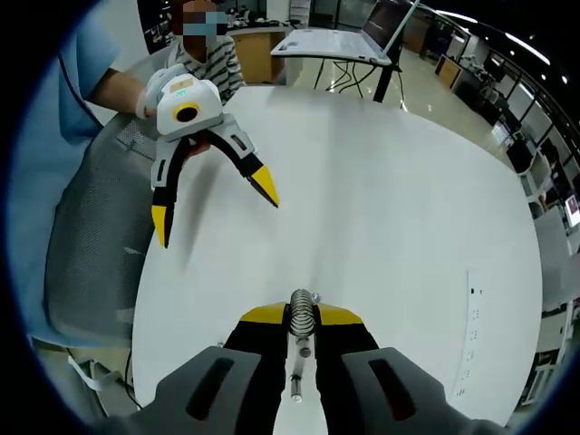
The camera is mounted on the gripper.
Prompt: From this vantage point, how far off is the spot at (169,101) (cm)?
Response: I'd estimate 12.3 centimeters.

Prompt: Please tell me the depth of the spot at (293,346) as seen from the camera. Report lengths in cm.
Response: I'd say 20.3 centimeters.

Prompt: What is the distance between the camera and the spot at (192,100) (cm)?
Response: I'd say 13.3 centimeters.

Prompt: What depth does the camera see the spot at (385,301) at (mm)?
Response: Roughly 229 millimeters from the viewpoint.

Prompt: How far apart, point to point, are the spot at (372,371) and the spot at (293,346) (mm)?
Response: It comes to 193 millimeters.

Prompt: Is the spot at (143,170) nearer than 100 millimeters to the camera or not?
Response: Nope

